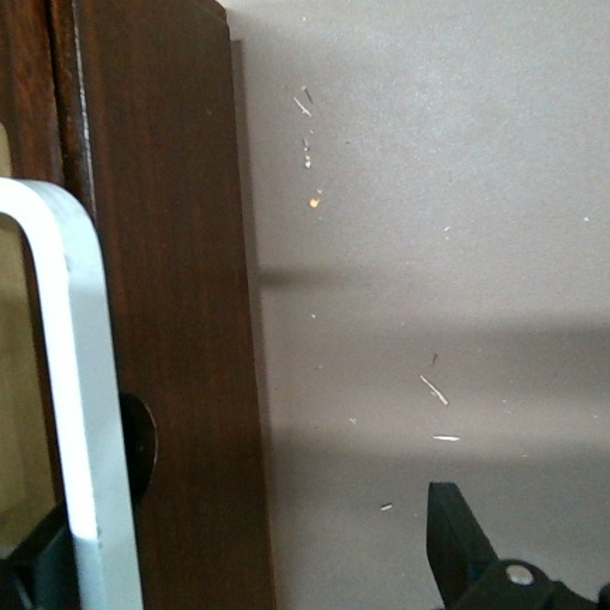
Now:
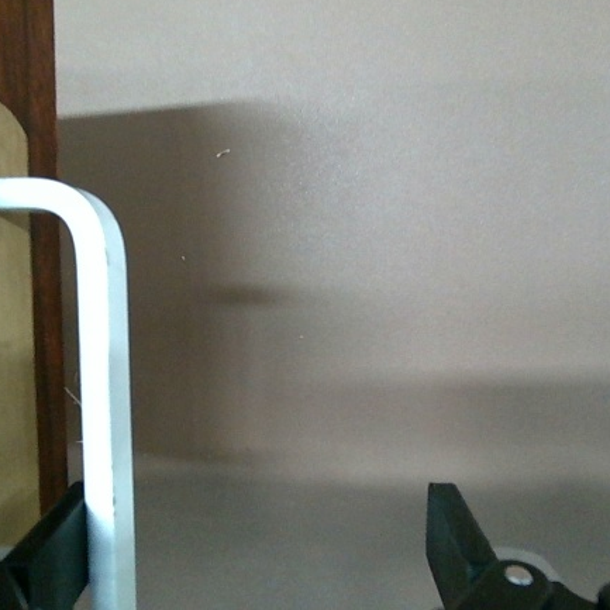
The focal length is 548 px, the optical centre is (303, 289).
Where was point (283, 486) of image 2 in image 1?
out of view
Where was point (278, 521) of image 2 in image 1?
out of view
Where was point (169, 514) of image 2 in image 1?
[557, 524]
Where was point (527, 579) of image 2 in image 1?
on the gripper
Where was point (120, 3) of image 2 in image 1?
out of view
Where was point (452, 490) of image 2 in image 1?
on the gripper
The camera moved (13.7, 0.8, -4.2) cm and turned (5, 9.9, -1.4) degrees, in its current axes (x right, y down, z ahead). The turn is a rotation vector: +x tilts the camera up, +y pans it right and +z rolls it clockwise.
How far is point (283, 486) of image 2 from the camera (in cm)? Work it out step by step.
In image 1: out of view, so can't triangulate
Depth by eye ≈ 27.3 cm
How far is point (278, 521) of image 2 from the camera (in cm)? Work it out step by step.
In image 1: out of view, so can't triangulate
Depth by eye ≈ 27.5 cm
